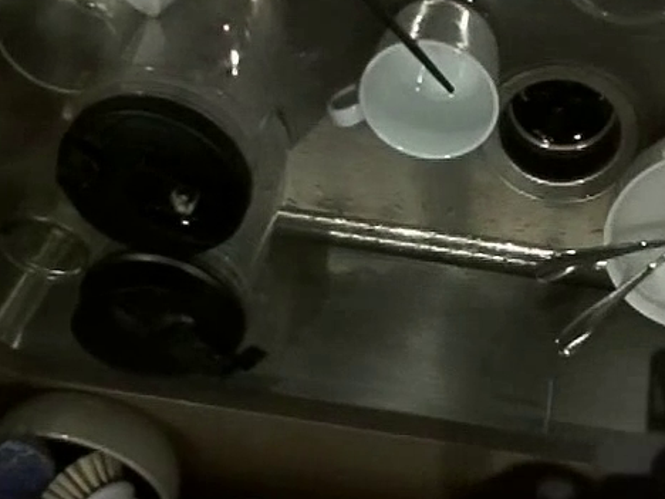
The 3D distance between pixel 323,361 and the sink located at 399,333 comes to 5.8 centimeters.
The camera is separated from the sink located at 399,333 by 74.4 centimeters.
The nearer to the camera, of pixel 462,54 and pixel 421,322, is pixel 462,54.
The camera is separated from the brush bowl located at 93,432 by 70.3 centimeters.
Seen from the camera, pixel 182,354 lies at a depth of 62.3 centimeters.
